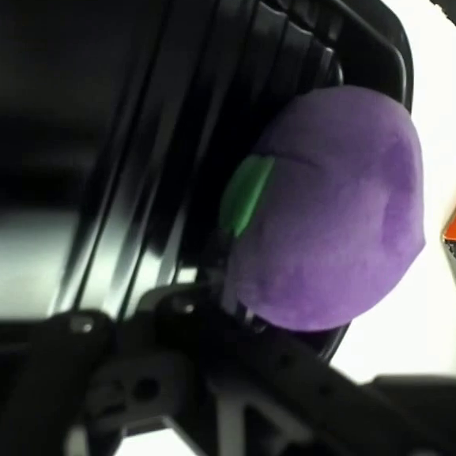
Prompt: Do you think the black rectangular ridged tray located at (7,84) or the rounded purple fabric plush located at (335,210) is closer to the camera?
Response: It looks like the black rectangular ridged tray is nearer.

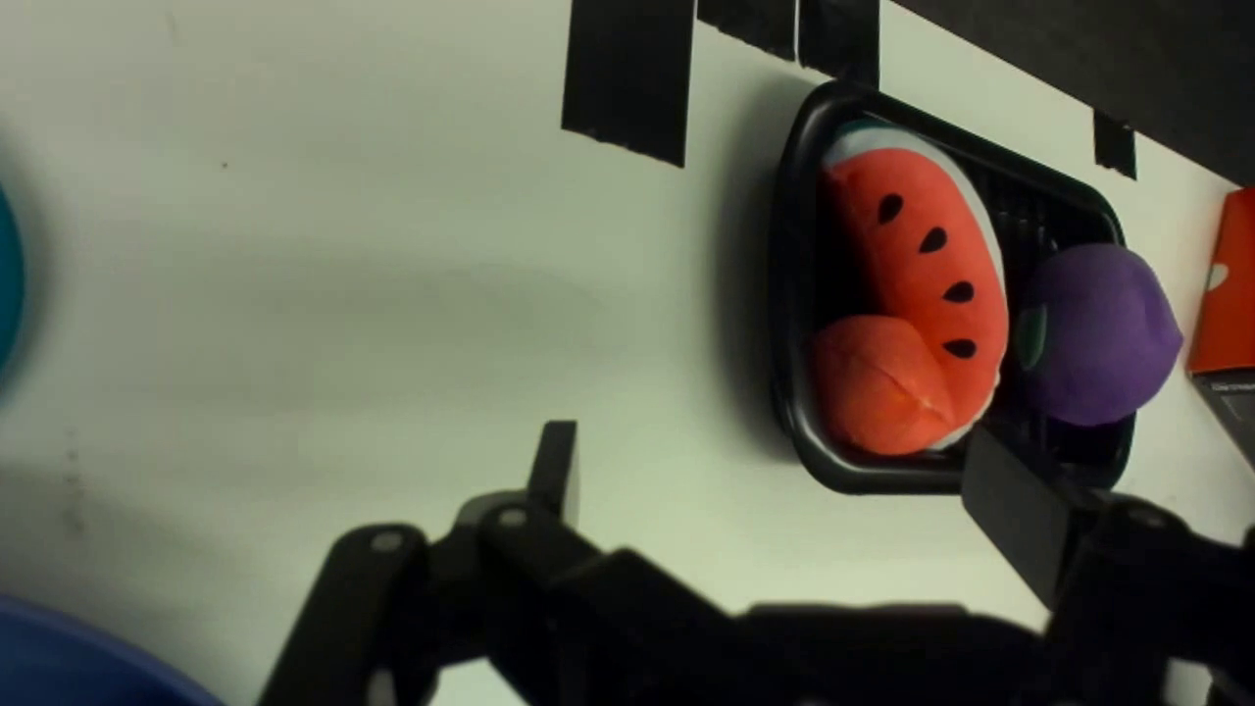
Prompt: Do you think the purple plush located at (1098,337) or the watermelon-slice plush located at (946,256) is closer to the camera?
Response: It looks like the watermelon-slice plush is nearer.

